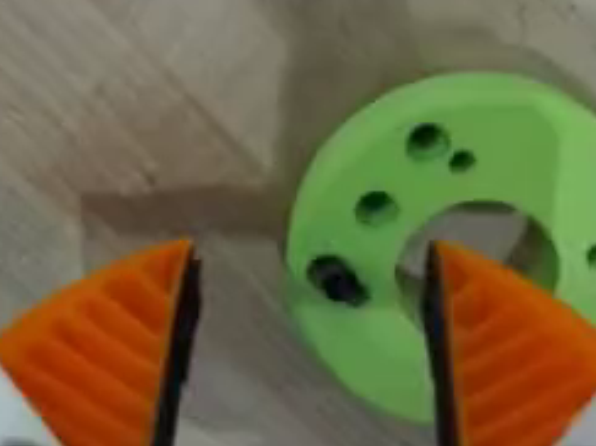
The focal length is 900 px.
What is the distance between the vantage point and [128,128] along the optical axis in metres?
0.22

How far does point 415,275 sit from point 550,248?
0.112 feet

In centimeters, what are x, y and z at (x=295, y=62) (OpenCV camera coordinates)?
(-0.1, -3.8, 21.2)

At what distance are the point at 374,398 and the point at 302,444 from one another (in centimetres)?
4.0

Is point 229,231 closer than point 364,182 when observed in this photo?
No

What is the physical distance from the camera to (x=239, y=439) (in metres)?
0.25

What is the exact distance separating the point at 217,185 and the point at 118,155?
0.03m

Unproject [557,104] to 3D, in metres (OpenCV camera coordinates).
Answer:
(0.057, -0.026, 0.197)

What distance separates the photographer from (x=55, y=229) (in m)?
0.23

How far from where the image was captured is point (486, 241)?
0.746ft

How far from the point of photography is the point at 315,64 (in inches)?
8.36

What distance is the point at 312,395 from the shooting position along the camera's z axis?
0.25m

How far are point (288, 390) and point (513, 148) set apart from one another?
0.09 meters

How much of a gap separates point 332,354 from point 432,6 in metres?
0.09

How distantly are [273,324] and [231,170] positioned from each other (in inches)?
1.74

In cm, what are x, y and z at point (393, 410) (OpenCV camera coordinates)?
(2.4, 4.7, 22.3)

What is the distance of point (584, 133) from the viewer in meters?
0.20

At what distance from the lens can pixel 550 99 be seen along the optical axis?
0.20m

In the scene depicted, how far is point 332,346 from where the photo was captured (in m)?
0.22
